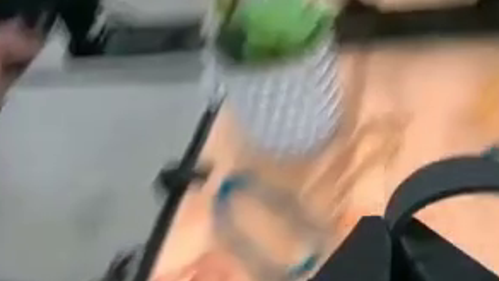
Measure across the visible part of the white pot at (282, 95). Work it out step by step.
Actual span: about 12.0 cm
Edges: (229, 110), (341, 93)
Apparent span = sqrt((341 - 229)^2 + (110 - 93)^2) = 113 px
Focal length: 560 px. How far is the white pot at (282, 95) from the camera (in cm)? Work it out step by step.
Depth = focal length * actual span / apparent span = 560 * 12.0 / 113 = 59.5 cm
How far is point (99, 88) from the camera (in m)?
2.433
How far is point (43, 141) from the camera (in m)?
2.225
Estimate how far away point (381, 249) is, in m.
0.088
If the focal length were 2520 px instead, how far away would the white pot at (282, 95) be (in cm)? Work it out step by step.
Depth = focal length * actual span / apparent span = 2520 * 12.0 / 113 = 267.6 cm
